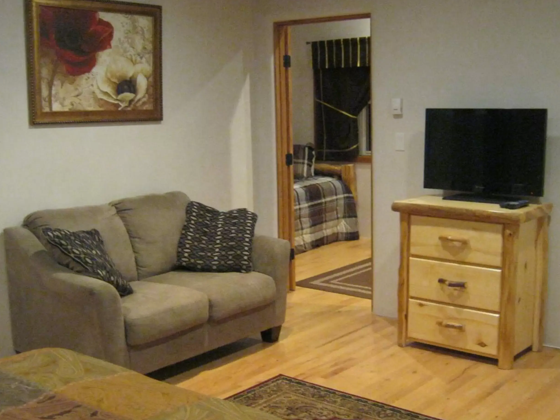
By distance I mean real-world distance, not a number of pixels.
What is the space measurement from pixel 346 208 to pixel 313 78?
59.7 inches

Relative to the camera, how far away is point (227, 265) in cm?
417

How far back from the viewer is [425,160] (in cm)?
433

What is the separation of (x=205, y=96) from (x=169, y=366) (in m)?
1.92

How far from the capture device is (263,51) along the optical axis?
527 cm

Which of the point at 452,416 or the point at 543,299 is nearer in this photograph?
the point at 452,416

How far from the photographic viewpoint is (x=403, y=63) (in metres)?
4.56

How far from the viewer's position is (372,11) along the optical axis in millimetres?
4671

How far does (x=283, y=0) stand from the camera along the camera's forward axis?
201 inches

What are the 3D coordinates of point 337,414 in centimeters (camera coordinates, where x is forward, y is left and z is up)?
(329, -27, -95)

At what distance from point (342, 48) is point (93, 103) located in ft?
12.7

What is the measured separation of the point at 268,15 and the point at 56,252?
101 inches

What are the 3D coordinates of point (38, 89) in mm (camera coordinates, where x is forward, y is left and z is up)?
(3894, 1327, 664)

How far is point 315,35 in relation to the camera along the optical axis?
7698 mm

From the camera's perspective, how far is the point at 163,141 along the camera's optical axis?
183 inches

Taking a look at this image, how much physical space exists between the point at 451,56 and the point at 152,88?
187 centimetres

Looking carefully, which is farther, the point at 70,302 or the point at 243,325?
the point at 243,325

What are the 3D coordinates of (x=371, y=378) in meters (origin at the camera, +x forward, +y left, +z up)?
(3.75, -0.48, -0.89)

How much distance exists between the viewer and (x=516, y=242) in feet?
12.2

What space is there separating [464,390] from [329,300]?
5.78 ft
